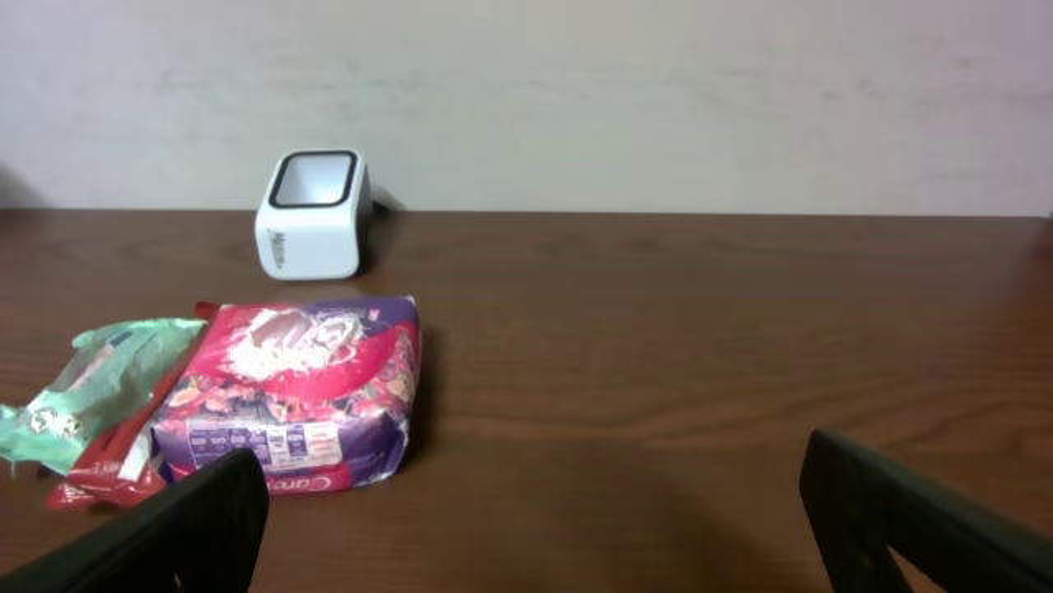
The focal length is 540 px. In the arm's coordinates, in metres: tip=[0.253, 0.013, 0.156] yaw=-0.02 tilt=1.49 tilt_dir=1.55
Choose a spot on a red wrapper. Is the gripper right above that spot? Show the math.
Red wrapper: pixel (125, 445)
Going straight down, the gripper lands: below the image
Gap right in the image ≈ -0.213 m
Gap up in the image ≈ 0.138 m
Image right, in the arm's axes = (cos(yaw), sin(yaw)) = (cos(-0.02), sin(-0.02)) = (1.000, -0.020)
Image up, in the arm's axes = (-sin(yaw), cos(yaw)) = (0.020, 1.000)
Move = gap right × image right + gap up × image up = -0.213 × (1.000, -0.020) + 0.138 × (0.020, 1.000) = (-0.210, 0.142) m
Goal = tip + move = (0.253, 0.013) + (-0.210, 0.142) = (0.043, 0.155) m
Length of the move = √((-0.210)² + 0.142²) = 0.254 m
Lined up (within 0.02 m)? 0.254 ≥ 0.02, so no
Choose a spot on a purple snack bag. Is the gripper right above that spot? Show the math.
Purple snack bag: pixel (305, 396)
Going straight down, the gripper lands: below the image
Gap right in the image ≈ -0.114 m
Gap up in the image ≈ 0.147 m
Image right, in the arm's axes = (cos(yaw), sin(yaw)) = (cos(-0.02), sin(-0.02)) = (1.000, -0.020)
Image up, in the arm's axes = (-sin(yaw), cos(yaw)) = (0.020, 1.000)
Move = gap right × image right + gap up × image up = -0.114 × (1.000, -0.020) + 0.147 × (0.020, 1.000) = (-0.111, 0.149) m
Goal = tip + move = (0.253, 0.013) + (-0.111, 0.149) = (0.142, 0.162) m
Length of the move = √((-0.111)² + 0.149²) = 0.186 m
Lined up (within 0.02 m)? 0.186 ≥ 0.02, so no
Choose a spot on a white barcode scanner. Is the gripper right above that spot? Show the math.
White barcode scanner: pixel (313, 214)
Going straight down, the gripper lands: below the image
Gap right in the image ≈ -0.184 m
Gap up in the image ≈ 0.369 m
Image right, in the arm's axes = (cos(yaw), sin(yaw)) = (cos(-0.02), sin(-0.02)) = (1.000, -0.020)
Image up, in the arm's axes = (-sin(yaw), cos(yaw)) = (0.020, 1.000)
Move = gap right × image right + gap up × image up = -0.184 × (1.000, -0.020) + 0.369 × (0.020, 1.000) = (-0.177, 0.373) m
Goal = tip + move = (0.253, 0.013) + (-0.177, 0.373) = (0.076, 0.386) m
Length of the move = √((-0.177)² + 0.373²) = 0.413 m
Lined up (within 0.02 m)? 0.413 ≥ 0.02, so no
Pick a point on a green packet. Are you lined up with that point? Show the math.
Green packet: pixel (91, 387)
Going straight down, the gripper lands: below the image
Gap right in the image ≈ -0.250 m
Gap up in the image ≈ 0.171 m
Image right, in the arm's axes = (cos(yaw), sin(yaw)) = (cos(-0.02), sin(-0.02)) = (1.000, -0.020)
Image up, in the arm's axes = (-sin(yaw), cos(yaw)) = (0.020, 1.000)
Move = gap right × image right + gap up × image up = -0.250 × (1.000, -0.020) + 0.171 × (0.020, 1.000) = (-0.247, 0.176) m
Goal = tip + move = (0.253, 0.013) + (-0.247, 0.176) = (0.006, 0.189) m
Length of the move = √((-0.247)² + 0.176²) = 0.303 m
Lined up (within 0.02 m)? 0.303 ≥ 0.02, so no
